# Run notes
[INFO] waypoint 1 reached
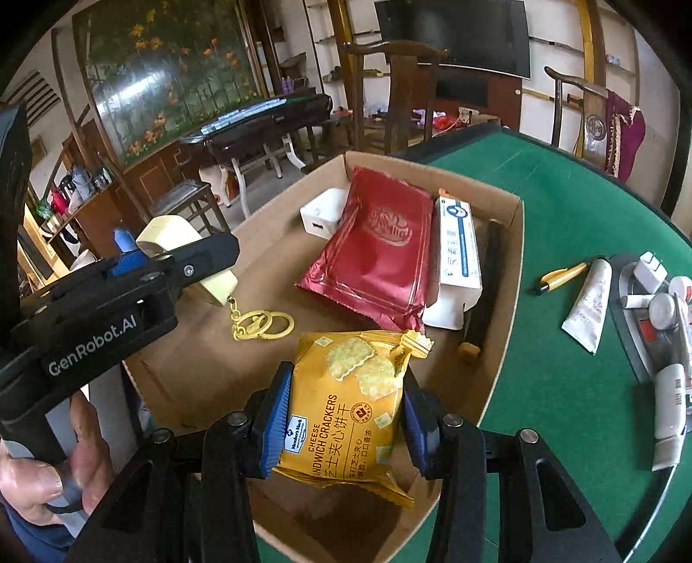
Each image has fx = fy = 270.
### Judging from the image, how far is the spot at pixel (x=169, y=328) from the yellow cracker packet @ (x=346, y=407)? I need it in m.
0.068

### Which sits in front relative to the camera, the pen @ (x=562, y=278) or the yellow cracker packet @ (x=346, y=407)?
yellow cracker packet

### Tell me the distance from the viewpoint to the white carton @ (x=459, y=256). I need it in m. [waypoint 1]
0.173

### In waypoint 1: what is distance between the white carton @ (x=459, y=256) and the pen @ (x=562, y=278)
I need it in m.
0.104

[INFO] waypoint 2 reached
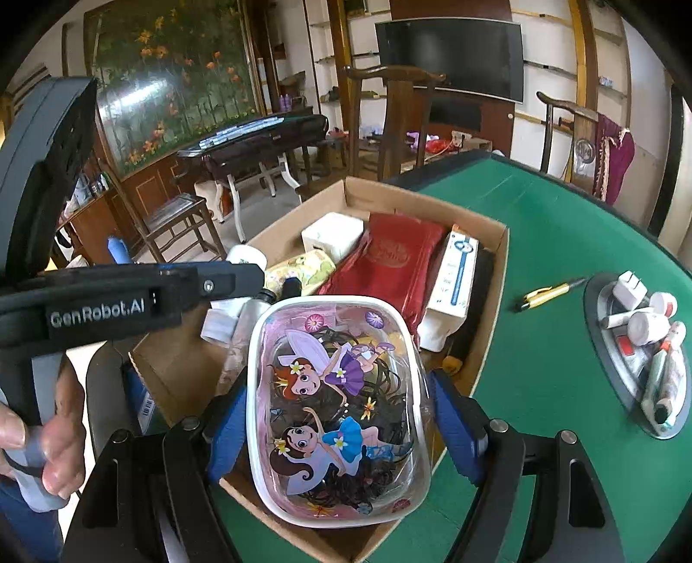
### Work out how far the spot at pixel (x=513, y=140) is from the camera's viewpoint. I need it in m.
1.494

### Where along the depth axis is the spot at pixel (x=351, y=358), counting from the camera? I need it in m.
0.110

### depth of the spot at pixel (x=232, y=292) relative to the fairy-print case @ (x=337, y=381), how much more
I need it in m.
0.033

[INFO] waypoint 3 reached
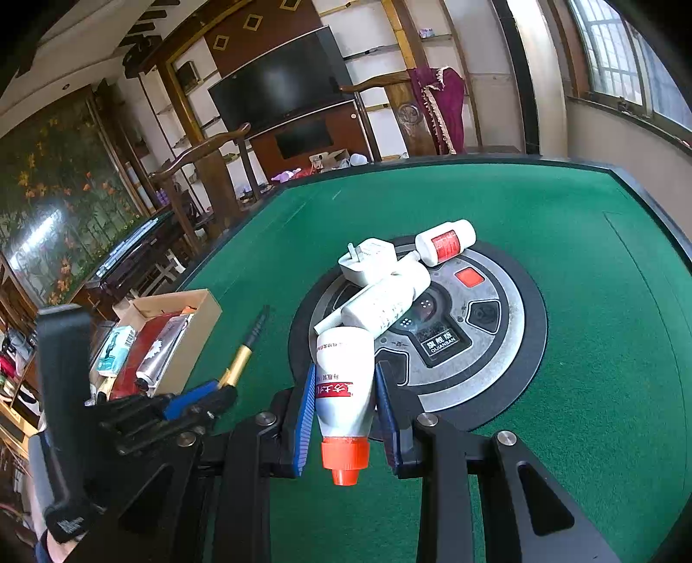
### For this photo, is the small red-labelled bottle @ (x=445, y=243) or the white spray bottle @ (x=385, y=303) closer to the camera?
white spray bottle

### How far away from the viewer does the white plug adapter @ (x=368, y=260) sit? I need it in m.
0.251

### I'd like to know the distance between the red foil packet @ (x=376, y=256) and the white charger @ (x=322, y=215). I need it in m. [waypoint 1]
0.078

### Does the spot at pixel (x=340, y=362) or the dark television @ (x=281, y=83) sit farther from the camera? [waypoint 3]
dark television @ (x=281, y=83)

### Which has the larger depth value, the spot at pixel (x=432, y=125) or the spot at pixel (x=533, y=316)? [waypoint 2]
spot at pixel (x=432, y=125)

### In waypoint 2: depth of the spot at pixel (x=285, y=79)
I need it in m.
2.363

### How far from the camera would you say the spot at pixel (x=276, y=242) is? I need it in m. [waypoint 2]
0.261

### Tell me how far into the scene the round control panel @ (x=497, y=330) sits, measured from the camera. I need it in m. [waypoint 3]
0.180

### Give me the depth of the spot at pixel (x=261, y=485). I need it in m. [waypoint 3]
0.052

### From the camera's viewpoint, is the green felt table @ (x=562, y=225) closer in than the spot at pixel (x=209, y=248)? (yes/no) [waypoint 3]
yes

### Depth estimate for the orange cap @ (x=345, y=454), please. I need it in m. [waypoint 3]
0.099

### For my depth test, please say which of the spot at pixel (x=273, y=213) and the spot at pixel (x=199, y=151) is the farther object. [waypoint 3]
spot at pixel (x=199, y=151)

